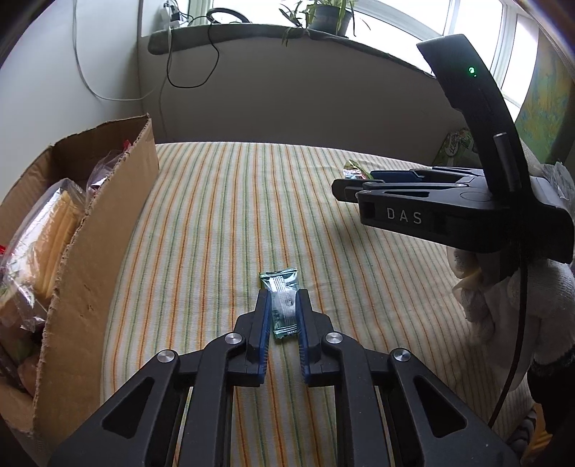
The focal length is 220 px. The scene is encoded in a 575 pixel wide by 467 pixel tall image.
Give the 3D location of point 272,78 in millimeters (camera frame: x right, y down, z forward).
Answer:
(-29, -436, 488)

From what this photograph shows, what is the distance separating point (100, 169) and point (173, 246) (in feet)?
0.300

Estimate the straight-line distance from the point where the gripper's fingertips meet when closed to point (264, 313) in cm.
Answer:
3.5

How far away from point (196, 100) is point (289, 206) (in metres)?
0.537

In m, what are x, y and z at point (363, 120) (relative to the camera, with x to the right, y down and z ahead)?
(0.257, -0.382, 0.605)

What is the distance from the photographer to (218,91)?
494mm

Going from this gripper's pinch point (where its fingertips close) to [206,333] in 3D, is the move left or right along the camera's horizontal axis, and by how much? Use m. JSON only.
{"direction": "left", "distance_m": 0.044}

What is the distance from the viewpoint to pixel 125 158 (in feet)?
0.368

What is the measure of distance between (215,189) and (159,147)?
0.407ft

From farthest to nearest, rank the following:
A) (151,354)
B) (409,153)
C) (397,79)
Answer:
(409,153)
(397,79)
(151,354)

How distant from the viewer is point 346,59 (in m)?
0.448

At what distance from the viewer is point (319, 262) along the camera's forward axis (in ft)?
0.523

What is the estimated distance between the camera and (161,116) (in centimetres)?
51.3

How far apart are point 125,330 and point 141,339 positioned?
0.043 feet

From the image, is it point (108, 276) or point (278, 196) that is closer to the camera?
point (108, 276)

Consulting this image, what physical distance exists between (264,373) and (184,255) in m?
0.107

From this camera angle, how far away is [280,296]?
5.10 inches

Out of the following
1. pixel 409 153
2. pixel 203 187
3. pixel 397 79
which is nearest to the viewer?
pixel 203 187

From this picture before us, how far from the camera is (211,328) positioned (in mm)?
116

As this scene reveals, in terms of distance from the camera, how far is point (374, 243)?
7.10 inches

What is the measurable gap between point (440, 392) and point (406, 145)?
0.863 metres

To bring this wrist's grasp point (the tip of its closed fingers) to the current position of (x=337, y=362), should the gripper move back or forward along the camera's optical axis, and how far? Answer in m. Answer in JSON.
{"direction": "back", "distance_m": 0.062}

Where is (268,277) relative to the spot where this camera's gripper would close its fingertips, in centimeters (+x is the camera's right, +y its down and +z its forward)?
(-0.9, -1.0, 1.0)

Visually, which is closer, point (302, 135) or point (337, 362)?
point (337, 362)

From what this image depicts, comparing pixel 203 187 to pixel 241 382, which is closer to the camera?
pixel 241 382

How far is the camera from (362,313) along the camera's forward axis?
0.137 m

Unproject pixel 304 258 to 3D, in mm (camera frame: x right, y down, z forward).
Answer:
(15, 14, 160)
